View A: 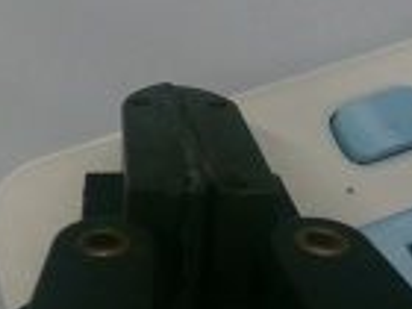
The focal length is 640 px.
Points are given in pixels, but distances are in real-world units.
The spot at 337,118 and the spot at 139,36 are 61 mm apart.
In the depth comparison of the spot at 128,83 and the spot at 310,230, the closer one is the spot at 310,230.
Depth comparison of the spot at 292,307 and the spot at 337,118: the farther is the spot at 337,118.
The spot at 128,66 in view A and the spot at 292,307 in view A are 102 mm apart.
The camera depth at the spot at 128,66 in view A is 158 mm.
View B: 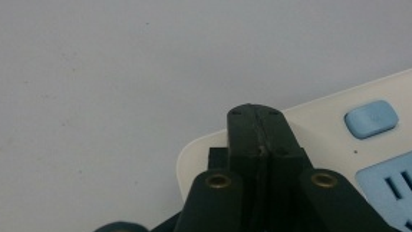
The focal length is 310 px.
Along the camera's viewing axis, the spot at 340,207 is 61 mm out.
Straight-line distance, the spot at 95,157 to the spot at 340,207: 117 mm.
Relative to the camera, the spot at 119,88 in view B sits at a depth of 165 mm.
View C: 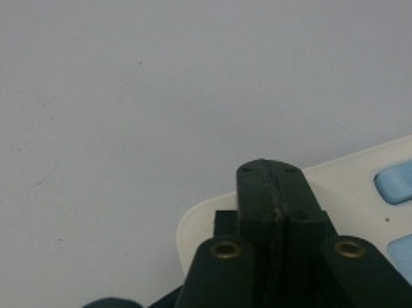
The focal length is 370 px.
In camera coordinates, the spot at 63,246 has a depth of 141 mm.
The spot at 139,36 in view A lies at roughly 162 mm from the camera.
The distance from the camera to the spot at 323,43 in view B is 169 mm.
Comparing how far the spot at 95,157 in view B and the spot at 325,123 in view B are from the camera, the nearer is the spot at 325,123 in view B.
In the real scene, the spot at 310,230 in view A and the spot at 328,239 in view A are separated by 2 mm, point to point.
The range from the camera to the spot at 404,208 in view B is 97 mm.
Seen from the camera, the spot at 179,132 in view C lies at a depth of 164 mm.
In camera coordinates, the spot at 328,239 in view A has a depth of 74 mm.
